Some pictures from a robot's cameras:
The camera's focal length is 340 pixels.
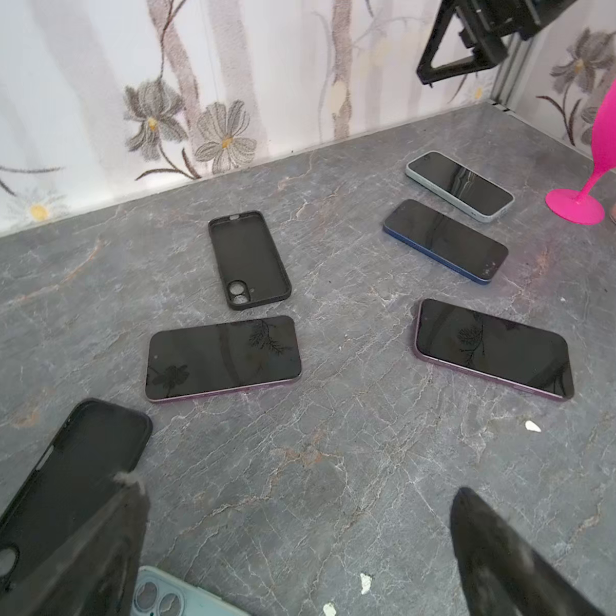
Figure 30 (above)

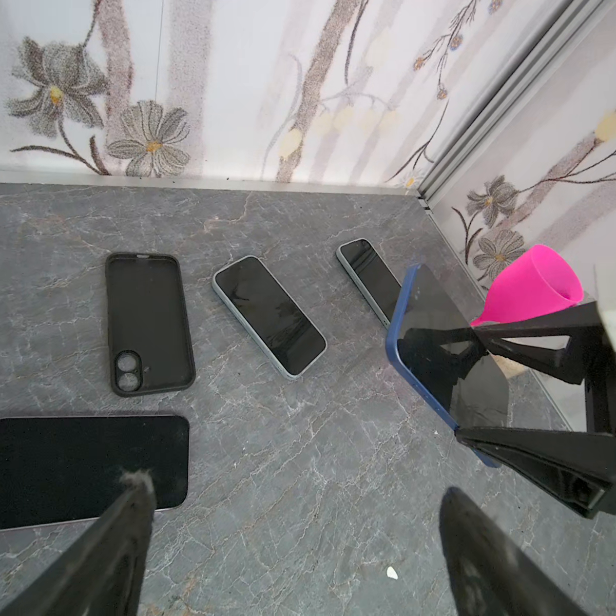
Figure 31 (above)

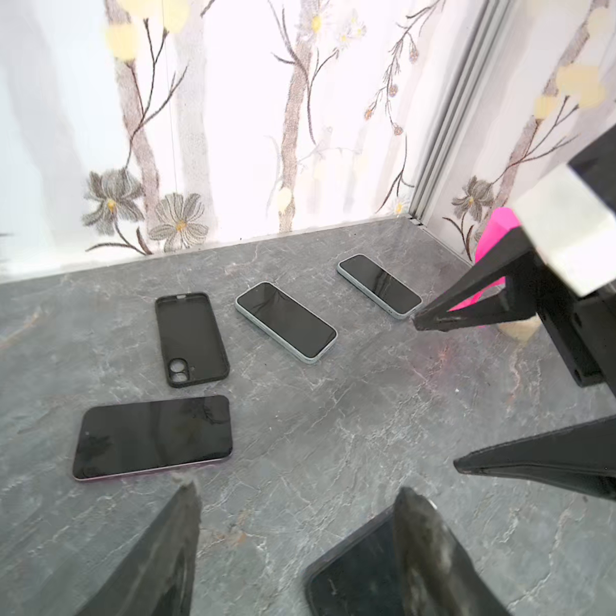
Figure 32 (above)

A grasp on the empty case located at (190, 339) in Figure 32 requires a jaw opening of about 77 millimeters.
